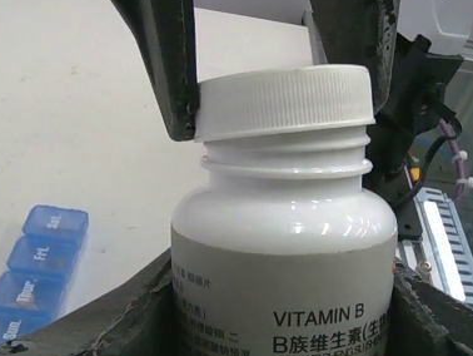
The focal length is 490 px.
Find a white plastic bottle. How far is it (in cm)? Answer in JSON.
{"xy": [283, 250], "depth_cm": 8.7}
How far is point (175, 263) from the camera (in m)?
0.103
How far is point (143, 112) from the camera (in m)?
0.478
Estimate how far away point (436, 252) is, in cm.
43.5
